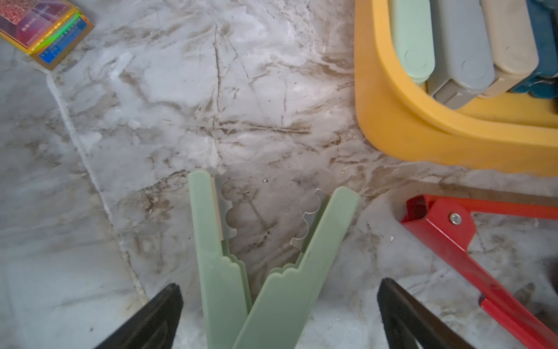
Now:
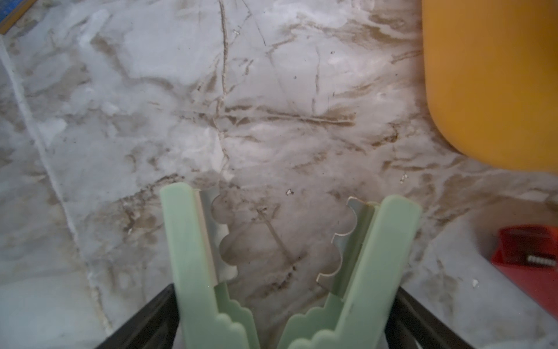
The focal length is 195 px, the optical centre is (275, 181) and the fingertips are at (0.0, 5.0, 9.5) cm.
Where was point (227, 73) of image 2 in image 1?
[220, 97]
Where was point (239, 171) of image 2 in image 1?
[229, 167]
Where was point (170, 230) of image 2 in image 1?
[193, 204]
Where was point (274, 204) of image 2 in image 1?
[254, 189]
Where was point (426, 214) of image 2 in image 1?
[359, 193]
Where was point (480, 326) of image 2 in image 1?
[395, 267]
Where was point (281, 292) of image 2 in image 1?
[259, 249]
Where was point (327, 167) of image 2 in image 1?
[292, 163]
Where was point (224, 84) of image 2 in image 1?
[218, 105]
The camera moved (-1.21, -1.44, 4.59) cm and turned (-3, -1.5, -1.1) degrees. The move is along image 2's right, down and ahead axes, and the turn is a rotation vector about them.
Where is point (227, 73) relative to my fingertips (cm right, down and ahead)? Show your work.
Match in image 1: (220, 97)
Lens distortion: small, but non-square pixels can throw off triangulation
Depth by eye ≈ 12.6 cm
Right of the camera ≈ -3.1 cm
Down from the camera ≈ -6.5 cm
Offset = (right, down, depth) - fingertips = (-3.1, -6.5, 12.6) - (0.0, 5.0, 9.5) = (-3.1, -11.5, 3.1) cm
Is that point where the fingertips would close? no
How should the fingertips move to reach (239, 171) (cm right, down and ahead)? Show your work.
Match in image 1: (229, 167)
Lens distortion: small
Without the rotation = (229, 167) rotated by (3, 1.5, 1.1) degrees = (235, 156)
Parallax in y = 156 - 171 = -15 px
Pixels from centre = 156 - 181 = -25 px
Depth = (focal length · move down - pixels from centre · move ahead) / parallax = (195 · (-1.44) - (-25) · 4.59) / (-15) = (-280.8 - (-114.75)) / (-15) = -166.05 / (-15) = 11.1 cm
Right of the camera = (x - centre x) · depth / focal length = (239 - 275) · 11.1 / 195 = -2.0 cm
Down from the camera = (y - centre y) · depth / focal length = (171 - 181) · 11.1 / 195 = -0.6 cm
Offset = (right, down, depth) - fingertips = (-2.0, -0.6, 11.1) - (0.0, 5.0, 9.5) = (-2.0, -5.6, 1.6) cm
Is that point where the fingertips would close? no
